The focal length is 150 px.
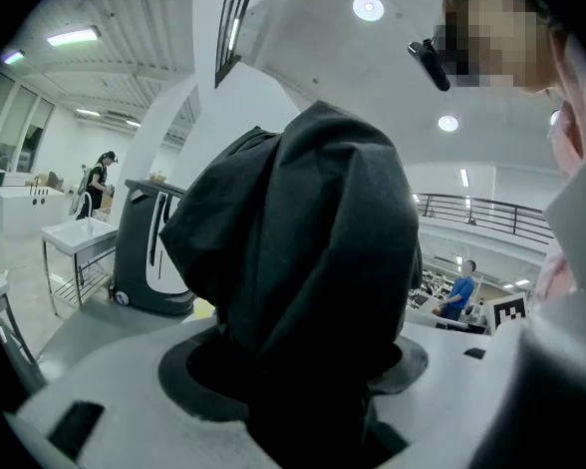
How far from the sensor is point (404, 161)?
5.44 m

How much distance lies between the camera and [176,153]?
3.46 metres

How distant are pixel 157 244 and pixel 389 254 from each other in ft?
4.40

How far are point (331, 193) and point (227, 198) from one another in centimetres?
6.2

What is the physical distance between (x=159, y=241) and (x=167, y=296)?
456 mm

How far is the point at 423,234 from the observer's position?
4203mm

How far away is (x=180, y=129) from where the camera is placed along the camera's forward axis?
2.83m

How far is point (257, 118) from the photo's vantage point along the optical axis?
2.21 m

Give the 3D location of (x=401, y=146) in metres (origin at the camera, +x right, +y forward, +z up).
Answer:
(4.326, 4.812, 3.603)

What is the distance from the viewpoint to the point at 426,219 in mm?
4011

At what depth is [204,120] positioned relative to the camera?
188.0 centimetres

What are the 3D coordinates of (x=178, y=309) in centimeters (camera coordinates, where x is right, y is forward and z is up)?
(-97.5, 101.8, -63.3)

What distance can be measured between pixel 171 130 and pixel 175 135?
253 mm

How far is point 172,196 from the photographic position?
913 mm

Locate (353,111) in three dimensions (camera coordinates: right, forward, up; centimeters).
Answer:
(219.5, 446.6, 456.8)

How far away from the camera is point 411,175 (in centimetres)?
550.3

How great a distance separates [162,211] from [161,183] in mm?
221
